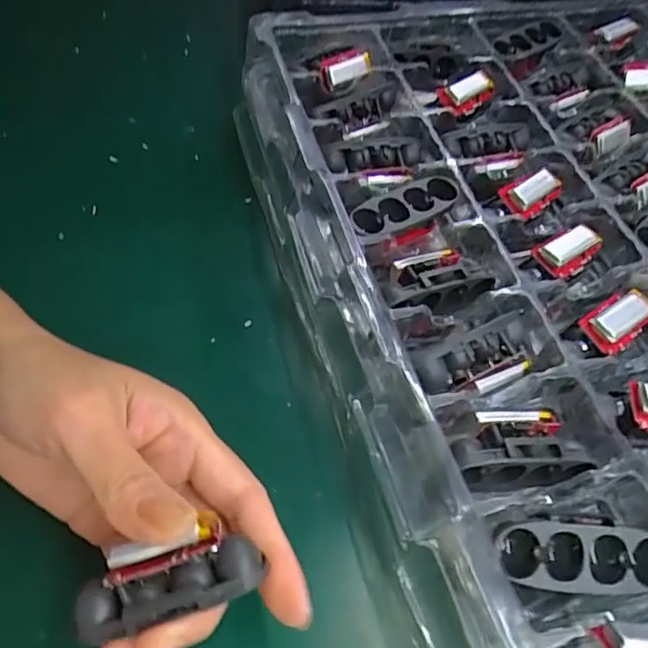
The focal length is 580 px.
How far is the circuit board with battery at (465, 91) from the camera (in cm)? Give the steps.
Edges: (442, 106), (492, 81)
True size ~ 3.4 cm
Size in pixels = sqrt((492 - 442)**2 + (106 - 81)**2) = 56 px
Distance from the camera = focal length * true size / size in pixels = 580 * 3.4 / 56 = 35.2 cm
